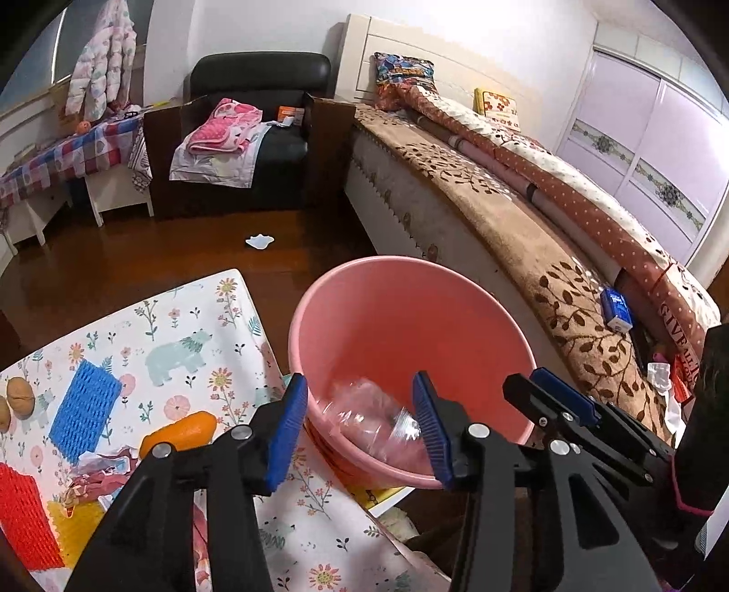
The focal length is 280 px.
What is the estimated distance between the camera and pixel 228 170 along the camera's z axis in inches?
37.22

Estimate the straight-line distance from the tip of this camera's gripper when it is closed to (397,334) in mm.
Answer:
224

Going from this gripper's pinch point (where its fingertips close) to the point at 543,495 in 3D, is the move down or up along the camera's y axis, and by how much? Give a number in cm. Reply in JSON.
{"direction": "down", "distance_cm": 1.7}

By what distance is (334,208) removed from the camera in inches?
51.41

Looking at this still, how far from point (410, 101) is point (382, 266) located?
4.067 feet

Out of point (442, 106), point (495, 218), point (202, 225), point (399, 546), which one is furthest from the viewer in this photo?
point (202, 225)

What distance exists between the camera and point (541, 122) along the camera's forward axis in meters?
1.721

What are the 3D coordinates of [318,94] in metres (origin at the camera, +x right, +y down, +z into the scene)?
(-0.248, -1.220, 1.246)

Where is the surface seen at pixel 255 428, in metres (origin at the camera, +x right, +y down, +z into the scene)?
(-0.034, 0.038, 0.080)

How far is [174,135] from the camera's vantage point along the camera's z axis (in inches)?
30.88

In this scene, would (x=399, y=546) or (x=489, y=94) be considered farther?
(x=489, y=94)

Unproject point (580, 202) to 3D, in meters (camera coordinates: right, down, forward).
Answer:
(0.497, -0.242, 0.463)

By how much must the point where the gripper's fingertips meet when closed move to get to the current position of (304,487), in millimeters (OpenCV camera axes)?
(-39, 85, 27)

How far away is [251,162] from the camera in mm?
960

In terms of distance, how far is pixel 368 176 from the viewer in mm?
998

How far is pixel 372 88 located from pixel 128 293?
167.3 cm

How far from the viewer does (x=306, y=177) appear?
1.134m

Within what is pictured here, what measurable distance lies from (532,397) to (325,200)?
1284 mm

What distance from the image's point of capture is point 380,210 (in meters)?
0.931

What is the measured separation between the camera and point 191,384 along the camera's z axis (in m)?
0.190

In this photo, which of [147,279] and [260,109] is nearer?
[147,279]

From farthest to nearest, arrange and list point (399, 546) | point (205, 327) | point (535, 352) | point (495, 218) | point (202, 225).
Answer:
1. point (202, 225)
2. point (495, 218)
3. point (535, 352)
4. point (205, 327)
5. point (399, 546)

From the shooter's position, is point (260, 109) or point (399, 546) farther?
point (260, 109)

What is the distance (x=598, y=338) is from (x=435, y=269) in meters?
0.302

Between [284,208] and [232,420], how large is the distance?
120.4 cm

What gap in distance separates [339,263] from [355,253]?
0.309 ft

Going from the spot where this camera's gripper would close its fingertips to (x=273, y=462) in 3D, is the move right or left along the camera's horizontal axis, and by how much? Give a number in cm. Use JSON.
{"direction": "left", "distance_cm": 2.5}
